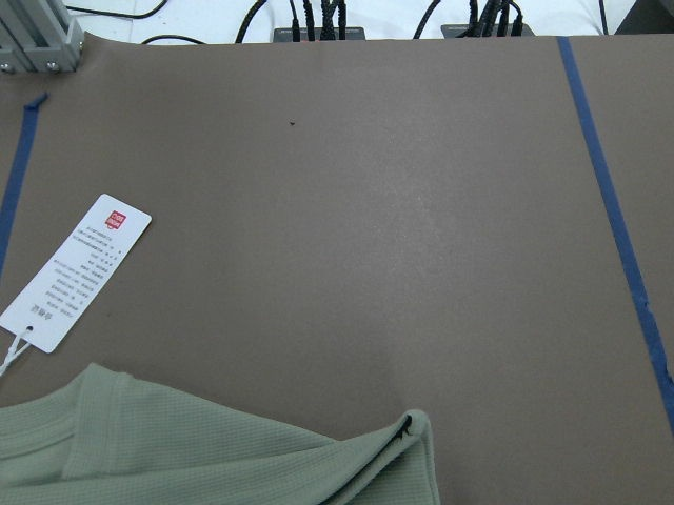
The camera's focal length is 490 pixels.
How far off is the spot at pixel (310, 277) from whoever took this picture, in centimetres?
The camera is 30.2 cm from the spot at pixel (310, 277).
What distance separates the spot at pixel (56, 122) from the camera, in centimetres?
I'd say 34.4 cm.
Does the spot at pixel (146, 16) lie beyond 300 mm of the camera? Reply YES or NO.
YES
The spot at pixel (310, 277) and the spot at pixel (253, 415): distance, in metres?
About 0.087 m, straight-line.
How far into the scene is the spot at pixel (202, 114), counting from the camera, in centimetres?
Looks like 35.1 cm.
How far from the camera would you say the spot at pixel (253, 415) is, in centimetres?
Maybe 26.8 cm.
